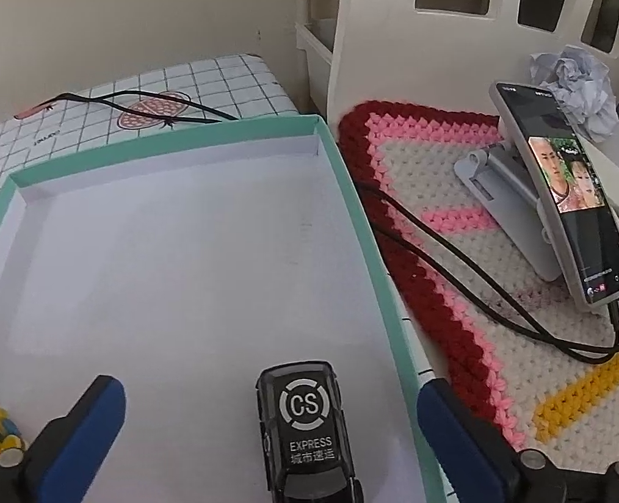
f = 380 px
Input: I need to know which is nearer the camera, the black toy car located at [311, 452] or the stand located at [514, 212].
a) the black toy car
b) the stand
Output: a
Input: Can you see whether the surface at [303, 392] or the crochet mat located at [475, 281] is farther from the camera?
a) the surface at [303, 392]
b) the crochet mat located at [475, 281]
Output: b
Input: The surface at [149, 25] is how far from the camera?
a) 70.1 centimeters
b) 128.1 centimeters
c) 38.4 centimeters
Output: c
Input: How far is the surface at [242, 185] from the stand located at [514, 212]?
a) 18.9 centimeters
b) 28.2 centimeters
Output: a
